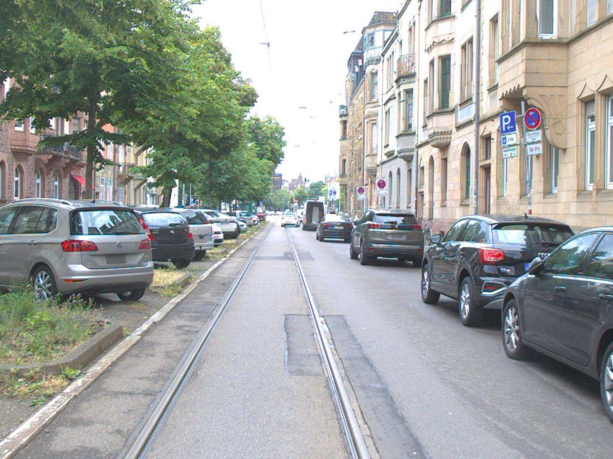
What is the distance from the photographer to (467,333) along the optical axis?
9.94 m

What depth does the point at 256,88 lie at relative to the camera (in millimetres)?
34733

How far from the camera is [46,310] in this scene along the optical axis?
8.71m

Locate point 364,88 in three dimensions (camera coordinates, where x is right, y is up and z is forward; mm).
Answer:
(4344, 10051, 57275)

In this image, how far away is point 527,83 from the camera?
1866 centimetres

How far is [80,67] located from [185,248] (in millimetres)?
5697

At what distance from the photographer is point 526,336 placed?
815 cm

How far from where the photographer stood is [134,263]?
11681 mm

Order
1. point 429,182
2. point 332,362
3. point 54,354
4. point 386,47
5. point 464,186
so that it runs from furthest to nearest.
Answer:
1. point 386,47
2. point 429,182
3. point 464,186
4. point 332,362
5. point 54,354

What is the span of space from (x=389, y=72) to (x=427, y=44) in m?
16.8

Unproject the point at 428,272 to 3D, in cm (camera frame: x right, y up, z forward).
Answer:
(215, -73, 1357)

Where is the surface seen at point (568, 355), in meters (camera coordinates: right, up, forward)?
(2.39, -1.09, 7.06)

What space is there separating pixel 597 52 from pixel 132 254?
11250 millimetres

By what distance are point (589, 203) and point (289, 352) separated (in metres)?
11.4

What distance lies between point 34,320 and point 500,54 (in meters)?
15.7

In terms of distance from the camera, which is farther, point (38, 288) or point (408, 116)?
point (408, 116)

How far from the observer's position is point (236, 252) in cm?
2674

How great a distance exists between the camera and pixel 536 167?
2094 cm

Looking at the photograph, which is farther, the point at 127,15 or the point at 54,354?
the point at 127,15

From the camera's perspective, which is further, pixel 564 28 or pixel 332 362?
pixel 564 28

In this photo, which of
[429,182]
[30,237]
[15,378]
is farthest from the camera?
[429,182]

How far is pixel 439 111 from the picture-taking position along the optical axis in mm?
31696

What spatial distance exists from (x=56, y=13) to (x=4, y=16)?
0.69 metres
